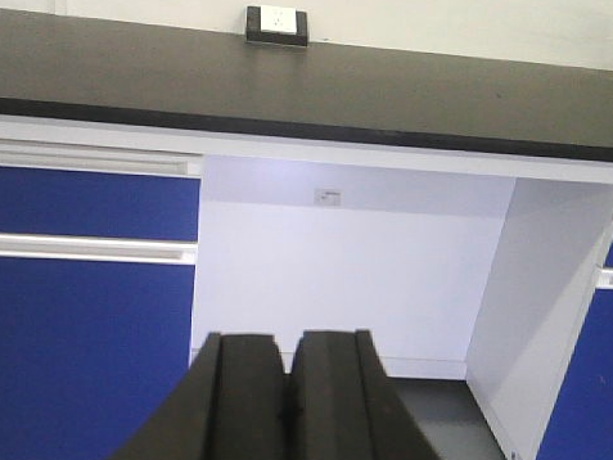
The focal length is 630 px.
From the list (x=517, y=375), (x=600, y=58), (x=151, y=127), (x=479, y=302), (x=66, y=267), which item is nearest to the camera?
(x=151, y=127)

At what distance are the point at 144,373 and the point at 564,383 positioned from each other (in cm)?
77.0

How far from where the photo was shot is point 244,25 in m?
1.518

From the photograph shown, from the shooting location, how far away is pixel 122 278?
1.011 metres

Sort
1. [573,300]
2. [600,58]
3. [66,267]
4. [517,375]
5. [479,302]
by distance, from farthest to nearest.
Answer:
[600,58], [479,302], [517,375], [573,300], [66,267]

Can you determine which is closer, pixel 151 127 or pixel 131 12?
pixel 151 127

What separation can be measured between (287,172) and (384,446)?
126.8cm

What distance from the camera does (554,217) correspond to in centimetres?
125.8

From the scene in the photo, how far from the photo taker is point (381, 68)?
52.95 inches

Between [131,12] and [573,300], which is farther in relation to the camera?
[131,12]

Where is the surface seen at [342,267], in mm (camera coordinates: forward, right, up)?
(1463, 82, -87)

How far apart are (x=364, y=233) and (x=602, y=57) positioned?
0.837 metres

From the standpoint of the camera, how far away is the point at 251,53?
131.9 cm

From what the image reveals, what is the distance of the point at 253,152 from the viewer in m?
0.938

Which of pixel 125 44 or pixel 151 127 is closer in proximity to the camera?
pixel 151 127

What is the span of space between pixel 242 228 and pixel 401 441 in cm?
130.8

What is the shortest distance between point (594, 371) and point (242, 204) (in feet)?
2.482

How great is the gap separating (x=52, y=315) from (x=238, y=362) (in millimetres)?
1003

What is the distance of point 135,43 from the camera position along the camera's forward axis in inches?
50.05

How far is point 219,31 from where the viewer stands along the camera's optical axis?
1515 mm

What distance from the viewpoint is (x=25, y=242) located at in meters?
0.967

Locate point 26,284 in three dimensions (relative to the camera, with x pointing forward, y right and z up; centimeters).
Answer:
(99.3, -43.8, -8.5)

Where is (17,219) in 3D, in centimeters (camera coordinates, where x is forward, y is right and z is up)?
(95.0, -43.4, 1.7)
